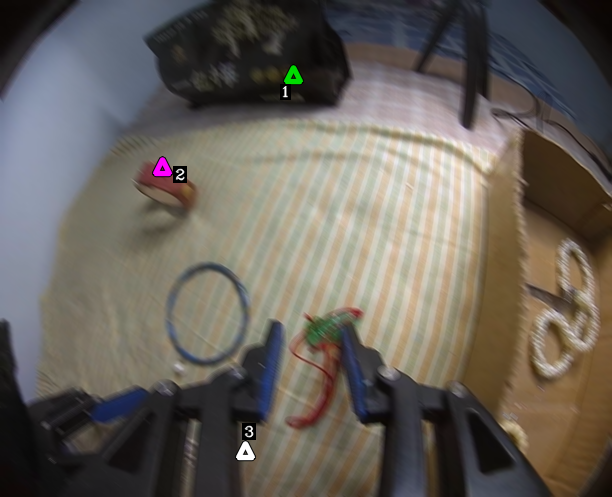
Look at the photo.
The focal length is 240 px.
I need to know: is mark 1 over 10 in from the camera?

no

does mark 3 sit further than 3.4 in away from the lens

yes

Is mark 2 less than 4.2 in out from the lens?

no

